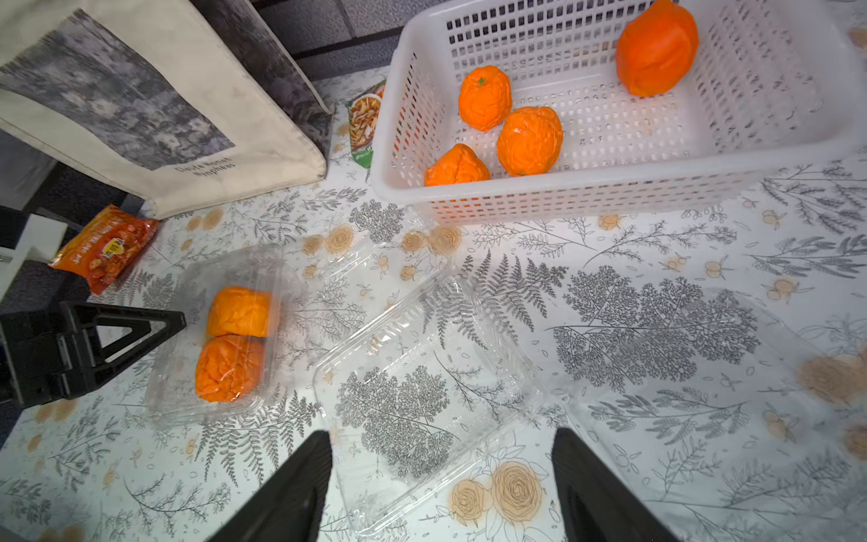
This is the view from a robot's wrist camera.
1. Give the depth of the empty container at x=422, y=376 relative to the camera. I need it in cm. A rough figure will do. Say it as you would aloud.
Thirty centimetres
